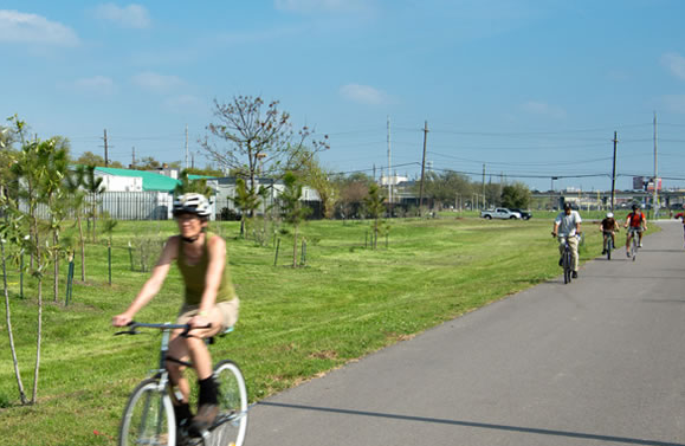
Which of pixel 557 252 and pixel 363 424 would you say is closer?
pixel 363 424

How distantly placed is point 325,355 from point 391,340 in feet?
5.53

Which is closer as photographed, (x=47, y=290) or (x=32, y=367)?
(x=32, y=367)

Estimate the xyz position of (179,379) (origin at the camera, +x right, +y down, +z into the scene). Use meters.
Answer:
(-1.01, 0.96, 5.80)

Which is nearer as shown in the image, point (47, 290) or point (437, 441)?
point (437, 441)

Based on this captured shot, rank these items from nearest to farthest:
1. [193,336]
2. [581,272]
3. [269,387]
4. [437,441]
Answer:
[193,336] → [437,441] → [269,387] → [581,272]

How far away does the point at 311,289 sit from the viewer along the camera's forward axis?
29.0 m

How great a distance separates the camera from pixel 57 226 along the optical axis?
1129cm

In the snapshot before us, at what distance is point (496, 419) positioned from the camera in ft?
27.0

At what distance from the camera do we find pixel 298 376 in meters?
10.0

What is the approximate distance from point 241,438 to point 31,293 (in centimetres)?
1666

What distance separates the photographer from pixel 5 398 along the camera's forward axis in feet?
33.7

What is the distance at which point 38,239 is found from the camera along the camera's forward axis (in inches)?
435

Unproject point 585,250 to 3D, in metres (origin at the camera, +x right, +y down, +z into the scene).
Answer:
(9.22, 1.01, 37.06)

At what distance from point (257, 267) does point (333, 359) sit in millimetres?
22685

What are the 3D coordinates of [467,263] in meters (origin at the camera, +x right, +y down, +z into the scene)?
(5.27, 1.68, 40.64)

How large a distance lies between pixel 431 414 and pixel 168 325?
336 centimetres

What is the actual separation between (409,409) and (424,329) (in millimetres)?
5836

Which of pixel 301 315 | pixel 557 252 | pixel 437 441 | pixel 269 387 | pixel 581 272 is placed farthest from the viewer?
pixel 557 252

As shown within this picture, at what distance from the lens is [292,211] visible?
36072mm

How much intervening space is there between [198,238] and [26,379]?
812 centimetres

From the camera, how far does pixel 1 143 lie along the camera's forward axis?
10.5m

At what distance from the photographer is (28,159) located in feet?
34.3
